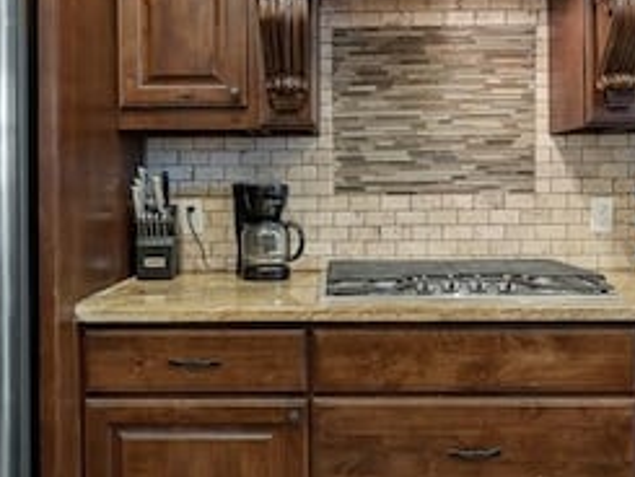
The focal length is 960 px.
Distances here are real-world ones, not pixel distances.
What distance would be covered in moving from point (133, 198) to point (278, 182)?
1.60ft

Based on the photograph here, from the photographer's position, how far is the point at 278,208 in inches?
117

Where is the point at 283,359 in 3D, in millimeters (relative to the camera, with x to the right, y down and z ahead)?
(-87, 301, 2429)

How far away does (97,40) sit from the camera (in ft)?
8.47

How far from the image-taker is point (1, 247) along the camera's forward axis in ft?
6.83

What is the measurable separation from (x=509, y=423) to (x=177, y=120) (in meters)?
1.28

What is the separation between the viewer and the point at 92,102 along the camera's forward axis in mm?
2515

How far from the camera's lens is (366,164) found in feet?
10.5

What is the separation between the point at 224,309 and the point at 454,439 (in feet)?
2.18

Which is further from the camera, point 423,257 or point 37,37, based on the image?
point 423,257

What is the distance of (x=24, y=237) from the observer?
2.17 m

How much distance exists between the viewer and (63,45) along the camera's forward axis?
223cm

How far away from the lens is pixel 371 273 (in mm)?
2879

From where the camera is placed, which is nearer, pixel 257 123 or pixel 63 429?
pixel 63 429

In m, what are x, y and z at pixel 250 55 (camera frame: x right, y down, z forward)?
(-0.20, -0.55, 2.82)

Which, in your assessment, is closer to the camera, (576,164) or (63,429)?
(63,429)

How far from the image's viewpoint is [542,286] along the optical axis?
262 centimetres

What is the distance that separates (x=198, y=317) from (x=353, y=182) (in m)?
0.97

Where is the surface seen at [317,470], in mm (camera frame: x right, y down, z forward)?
(-2, 581, 2447)

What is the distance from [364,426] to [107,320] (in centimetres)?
69

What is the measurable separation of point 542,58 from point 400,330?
4.06 feet
